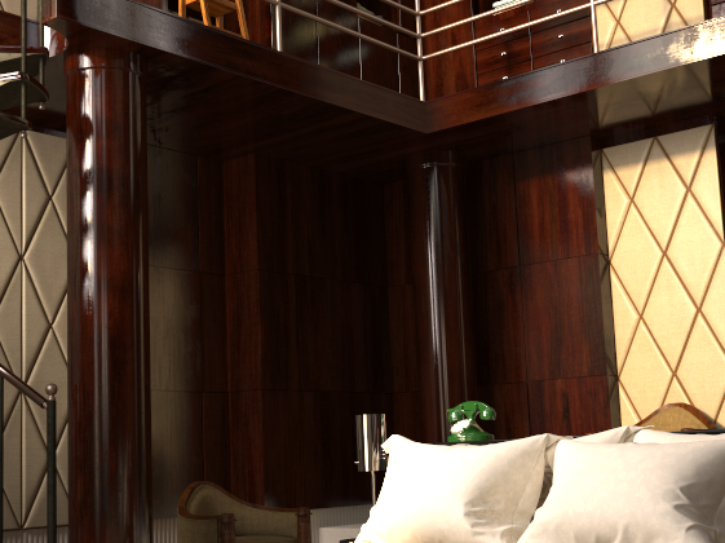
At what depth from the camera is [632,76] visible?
16.4ft

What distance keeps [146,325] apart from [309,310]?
1824 millimetres

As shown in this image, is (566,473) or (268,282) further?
(268,282)

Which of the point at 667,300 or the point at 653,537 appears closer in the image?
the point at 653,537

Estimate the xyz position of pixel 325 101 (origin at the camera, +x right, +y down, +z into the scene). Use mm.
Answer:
(-168, -758, 5126)

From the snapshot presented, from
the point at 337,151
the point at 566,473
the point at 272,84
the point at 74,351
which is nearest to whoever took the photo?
the point at 566,473

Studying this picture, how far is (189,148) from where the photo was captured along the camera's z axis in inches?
227

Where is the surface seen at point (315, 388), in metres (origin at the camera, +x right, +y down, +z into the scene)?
(-0.25, 0.62, 6.02)

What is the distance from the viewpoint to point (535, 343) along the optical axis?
594 centimetres

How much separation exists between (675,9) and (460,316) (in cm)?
185

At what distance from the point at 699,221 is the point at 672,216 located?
5.5 inches

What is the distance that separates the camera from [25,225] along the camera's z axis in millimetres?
5049

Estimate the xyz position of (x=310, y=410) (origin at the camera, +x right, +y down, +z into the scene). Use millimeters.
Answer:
(-270, 724, 5954)

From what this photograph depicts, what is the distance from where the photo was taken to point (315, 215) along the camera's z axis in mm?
6202

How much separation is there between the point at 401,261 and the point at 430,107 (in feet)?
3.75

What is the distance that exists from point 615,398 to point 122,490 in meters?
2.65

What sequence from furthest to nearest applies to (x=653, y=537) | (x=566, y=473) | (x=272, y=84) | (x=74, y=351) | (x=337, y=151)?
(x=337, y=151), (x=272, y=84), (x=74, y=351), (x=566, y=473), (x=653, y=537)

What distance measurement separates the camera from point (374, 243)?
21.5 feet

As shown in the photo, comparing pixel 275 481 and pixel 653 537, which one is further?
pixel 275 481

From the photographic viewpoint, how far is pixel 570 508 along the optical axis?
2496 mm

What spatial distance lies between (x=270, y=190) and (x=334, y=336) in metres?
0.87

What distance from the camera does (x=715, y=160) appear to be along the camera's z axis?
5523mm

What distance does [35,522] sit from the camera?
488cm
